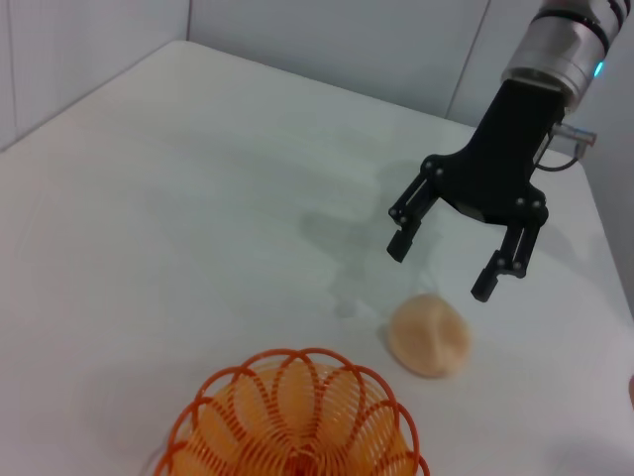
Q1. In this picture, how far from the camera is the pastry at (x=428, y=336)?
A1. 44.3cm

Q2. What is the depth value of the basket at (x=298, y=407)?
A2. 38.0cm

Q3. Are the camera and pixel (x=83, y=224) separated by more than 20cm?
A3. yes

